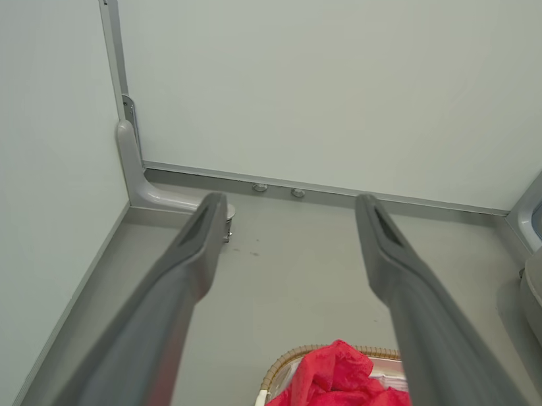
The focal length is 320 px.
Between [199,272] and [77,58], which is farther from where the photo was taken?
[77,58]

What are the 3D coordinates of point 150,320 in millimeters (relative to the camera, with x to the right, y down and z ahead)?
(-24, 24, 67)

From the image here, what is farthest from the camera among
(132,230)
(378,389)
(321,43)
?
(132,230)

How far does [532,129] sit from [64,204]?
0.88 metres

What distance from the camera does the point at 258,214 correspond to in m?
0.79

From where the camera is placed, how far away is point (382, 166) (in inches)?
28.84

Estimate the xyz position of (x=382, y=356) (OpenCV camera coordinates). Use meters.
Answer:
(0.147, 0.200, 0.421)

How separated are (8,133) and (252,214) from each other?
53.0cm

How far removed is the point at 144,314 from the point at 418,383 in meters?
0.06

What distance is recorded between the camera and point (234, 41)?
561 mm

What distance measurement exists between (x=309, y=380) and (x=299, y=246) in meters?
0.40

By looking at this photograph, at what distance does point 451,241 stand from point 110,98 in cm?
82.4

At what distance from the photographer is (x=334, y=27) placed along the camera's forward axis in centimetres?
53.7

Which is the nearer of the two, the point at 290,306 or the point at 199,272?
the point at 199,272

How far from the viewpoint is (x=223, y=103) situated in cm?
64.4

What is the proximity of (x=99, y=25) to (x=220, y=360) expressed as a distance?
0.54 m

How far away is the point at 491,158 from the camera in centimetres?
70.5

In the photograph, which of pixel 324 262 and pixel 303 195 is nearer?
pixel 324 262

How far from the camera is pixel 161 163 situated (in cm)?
75.3

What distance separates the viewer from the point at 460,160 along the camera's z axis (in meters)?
0.71

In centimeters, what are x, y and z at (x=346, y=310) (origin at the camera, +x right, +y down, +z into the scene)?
(14.8, 20.8, 63.3)

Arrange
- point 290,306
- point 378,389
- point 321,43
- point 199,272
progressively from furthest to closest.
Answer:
point 290,306, point 321,43, point 378,389, point 199,272

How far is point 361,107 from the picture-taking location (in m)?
0.64
